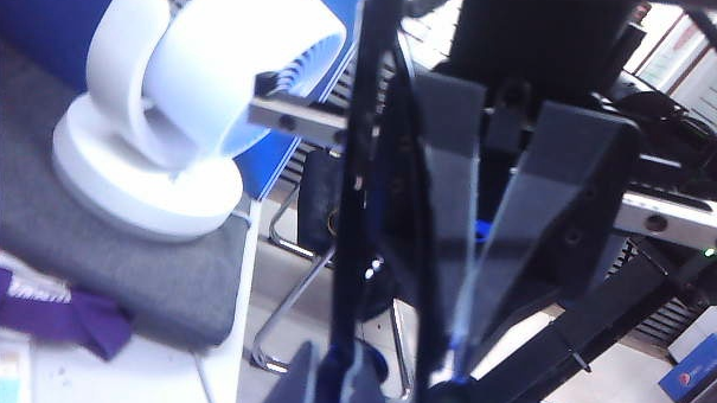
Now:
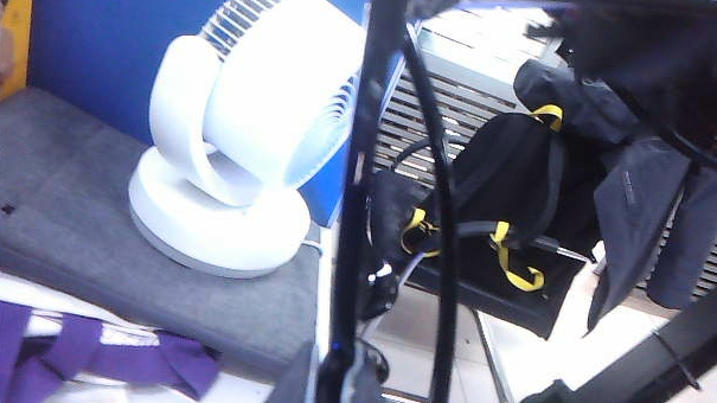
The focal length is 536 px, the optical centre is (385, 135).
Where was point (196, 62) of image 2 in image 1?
[146, 9]
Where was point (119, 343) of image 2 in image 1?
[27, 296]
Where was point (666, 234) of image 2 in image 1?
hidden
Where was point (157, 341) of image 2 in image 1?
[68, 298]
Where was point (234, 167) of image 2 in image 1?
[169, 127]
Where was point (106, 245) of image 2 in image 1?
[22, 192]
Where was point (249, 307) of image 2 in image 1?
[171, 272]
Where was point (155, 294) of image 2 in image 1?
[72, 248]
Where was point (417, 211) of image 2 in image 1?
hidden
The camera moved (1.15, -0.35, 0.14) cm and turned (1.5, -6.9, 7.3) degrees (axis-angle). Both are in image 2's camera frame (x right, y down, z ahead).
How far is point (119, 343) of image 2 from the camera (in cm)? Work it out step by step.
Match in image 1: (27, 296)
Lens distortion: small
Corrected for the turn = (27, 296) rotated by (-1.5, 6.9, -7.3) degrees = (133, 338)
Parallax in x = 133 − 119 = 14 px
Pixels from centre = 133 − 385 = -252 px
Depth = (focal length × move right − pixels from centre × move ahead) ÷ parallax = (536 × 1.15 − (-252) × 0.14) ÷ 14 = (616.4 − (-35.28)) ÷ 14 = 651.68 ÷ 14 = 46.5 cm
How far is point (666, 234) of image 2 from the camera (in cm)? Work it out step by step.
Match in image 1: hidden, so can't triangulate
Depth by eye ≈ 142.6 cm
